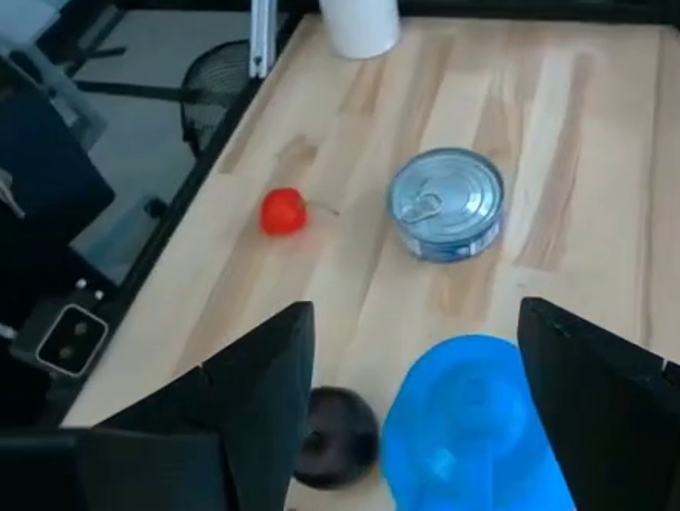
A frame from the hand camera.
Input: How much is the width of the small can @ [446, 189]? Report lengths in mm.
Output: 81 millimeters
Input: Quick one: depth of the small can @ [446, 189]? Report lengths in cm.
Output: 37.1 centimeters
